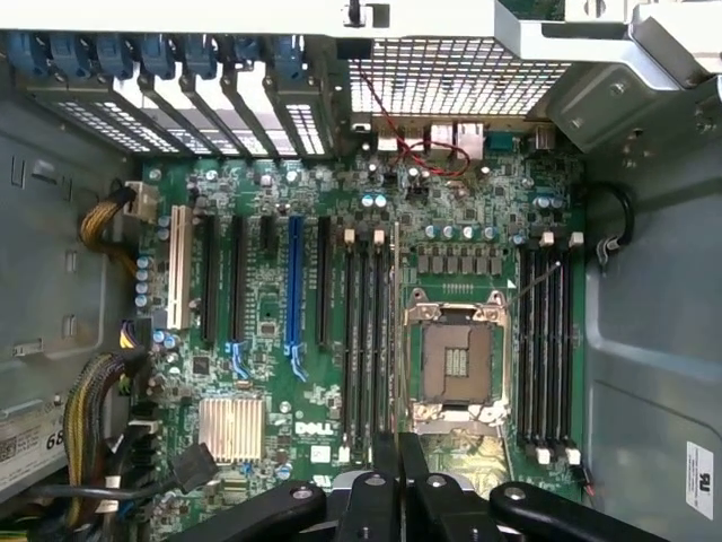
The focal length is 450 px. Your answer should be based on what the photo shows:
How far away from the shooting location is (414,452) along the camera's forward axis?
0.385ft

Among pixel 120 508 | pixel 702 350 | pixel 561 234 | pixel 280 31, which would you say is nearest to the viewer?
pixel 280 31

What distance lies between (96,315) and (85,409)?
0.072 meters

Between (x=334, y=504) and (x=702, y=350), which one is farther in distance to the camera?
(x=702, y=350)

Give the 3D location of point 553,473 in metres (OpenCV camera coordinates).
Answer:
(0.137, 0.140, 0.313)

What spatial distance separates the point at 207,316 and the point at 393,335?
13.2cm

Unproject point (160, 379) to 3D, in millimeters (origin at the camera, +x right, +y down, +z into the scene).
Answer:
(-143, 75, 318)

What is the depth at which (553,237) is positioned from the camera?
30.3cm

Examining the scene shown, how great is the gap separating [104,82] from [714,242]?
296 mm

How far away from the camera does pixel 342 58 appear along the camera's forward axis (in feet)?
0.636

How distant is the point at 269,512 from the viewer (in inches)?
3.25

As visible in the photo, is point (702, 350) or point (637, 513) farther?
point (637, 513)

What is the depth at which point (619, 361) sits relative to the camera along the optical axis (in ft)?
0.906

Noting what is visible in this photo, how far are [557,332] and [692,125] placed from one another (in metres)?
0.156

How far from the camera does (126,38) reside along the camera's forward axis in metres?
0.199

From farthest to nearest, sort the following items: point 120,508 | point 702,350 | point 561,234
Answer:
1. point 561,234
2. point 120,508
3. point 702,350

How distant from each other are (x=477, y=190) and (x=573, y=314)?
0.367ft

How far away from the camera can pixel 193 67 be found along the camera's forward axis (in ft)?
0.674

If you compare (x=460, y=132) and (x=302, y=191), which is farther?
(x=302, y=191)

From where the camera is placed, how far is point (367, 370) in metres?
0.315

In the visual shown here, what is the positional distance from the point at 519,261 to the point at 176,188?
0.834ft

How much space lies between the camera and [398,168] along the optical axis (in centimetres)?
32.1

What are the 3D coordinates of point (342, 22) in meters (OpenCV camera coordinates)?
(-0.007, -0.099, 0.171)
